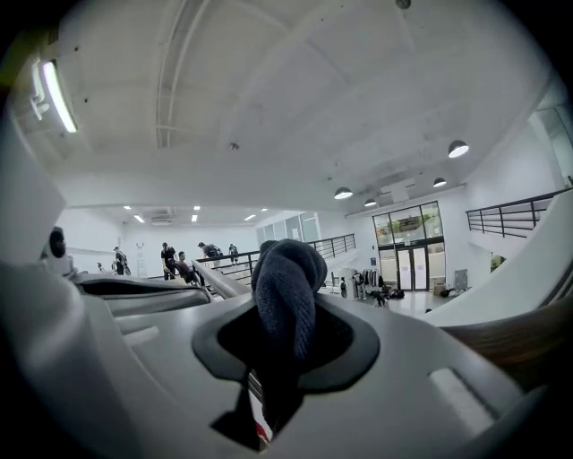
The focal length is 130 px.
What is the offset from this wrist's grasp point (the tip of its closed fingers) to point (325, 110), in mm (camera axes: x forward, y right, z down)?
(2039, 725, -2339)

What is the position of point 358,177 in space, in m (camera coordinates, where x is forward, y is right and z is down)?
(4.822, 2.737, -1.899)

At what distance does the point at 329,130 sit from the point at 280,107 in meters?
1.261

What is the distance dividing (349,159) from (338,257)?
3932mm

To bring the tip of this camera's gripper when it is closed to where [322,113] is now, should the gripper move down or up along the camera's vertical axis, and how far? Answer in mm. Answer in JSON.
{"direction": "up", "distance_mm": 2312}

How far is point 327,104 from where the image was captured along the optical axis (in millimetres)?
2014

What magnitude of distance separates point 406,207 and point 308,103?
668.1 centimetres

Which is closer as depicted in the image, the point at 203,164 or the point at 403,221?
the point at 203,164

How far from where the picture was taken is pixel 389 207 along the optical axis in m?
5.712

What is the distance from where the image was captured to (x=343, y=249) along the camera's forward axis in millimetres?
6393

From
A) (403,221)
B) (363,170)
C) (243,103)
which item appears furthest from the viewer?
(403,221)

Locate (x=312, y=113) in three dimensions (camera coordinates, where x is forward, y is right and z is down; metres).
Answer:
(2.194, 0.451, -2.228)

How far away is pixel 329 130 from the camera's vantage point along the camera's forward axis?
103.34 inches

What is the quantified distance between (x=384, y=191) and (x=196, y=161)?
6.224 meters

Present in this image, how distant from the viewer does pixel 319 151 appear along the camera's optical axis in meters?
3.314

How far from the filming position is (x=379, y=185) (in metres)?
5.591

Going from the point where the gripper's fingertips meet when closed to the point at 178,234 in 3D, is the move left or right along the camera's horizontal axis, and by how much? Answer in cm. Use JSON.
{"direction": "left", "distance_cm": 552.5}

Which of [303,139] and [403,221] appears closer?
[303,139]

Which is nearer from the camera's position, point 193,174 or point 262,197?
point 193,174

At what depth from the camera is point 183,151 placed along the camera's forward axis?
2.185 metres

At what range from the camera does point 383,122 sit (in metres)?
2.294

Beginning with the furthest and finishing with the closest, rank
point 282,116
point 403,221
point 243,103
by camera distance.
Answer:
1. point 403,221
2. point 282,116
3. point 243,103

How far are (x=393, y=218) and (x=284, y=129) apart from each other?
22.082 feet

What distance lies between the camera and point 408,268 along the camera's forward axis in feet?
17.543

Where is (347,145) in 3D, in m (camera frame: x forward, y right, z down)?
(3.116, 1.558, -2.138)

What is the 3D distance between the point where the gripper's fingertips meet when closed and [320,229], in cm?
546.9

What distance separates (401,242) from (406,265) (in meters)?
1.239
